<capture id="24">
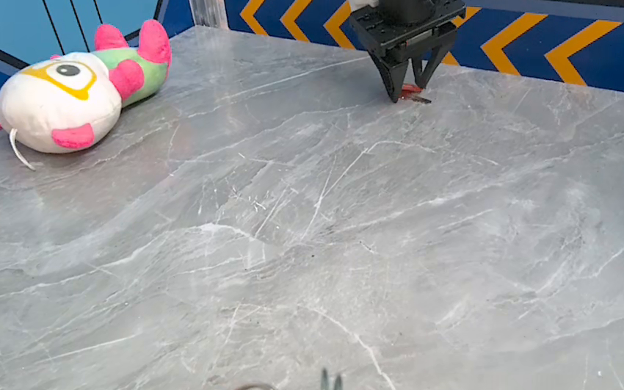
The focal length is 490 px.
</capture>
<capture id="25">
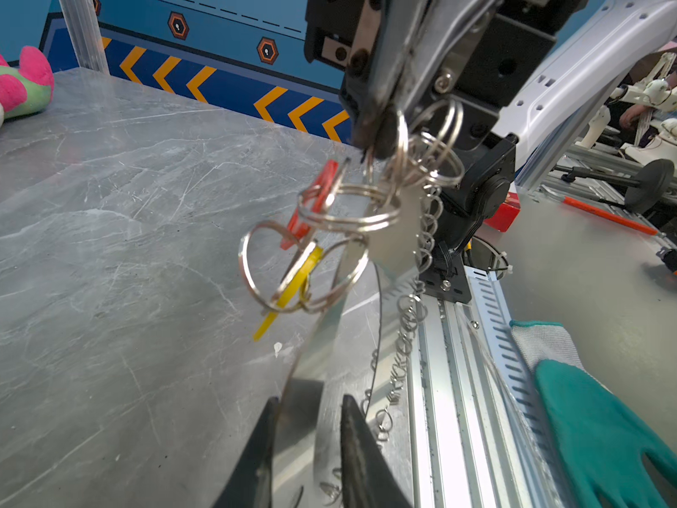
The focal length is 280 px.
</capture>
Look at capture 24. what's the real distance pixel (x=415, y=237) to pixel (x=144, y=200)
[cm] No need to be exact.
25

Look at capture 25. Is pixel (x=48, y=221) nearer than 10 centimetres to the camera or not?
No

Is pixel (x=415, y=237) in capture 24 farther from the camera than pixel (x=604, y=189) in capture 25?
No

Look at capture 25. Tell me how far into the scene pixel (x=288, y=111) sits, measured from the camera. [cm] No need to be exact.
64

